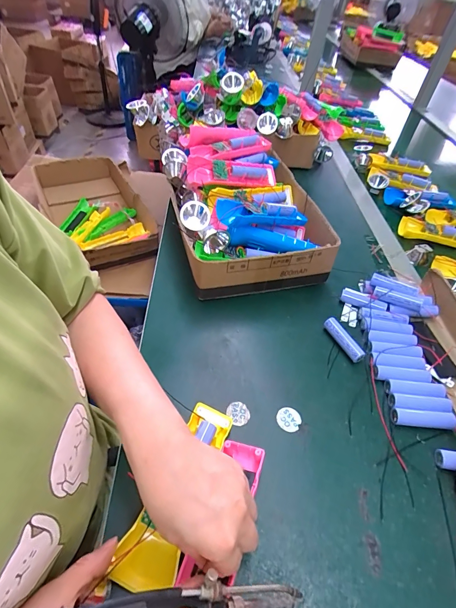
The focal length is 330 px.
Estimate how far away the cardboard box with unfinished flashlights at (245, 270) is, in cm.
56.3
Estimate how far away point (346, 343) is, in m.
0.421
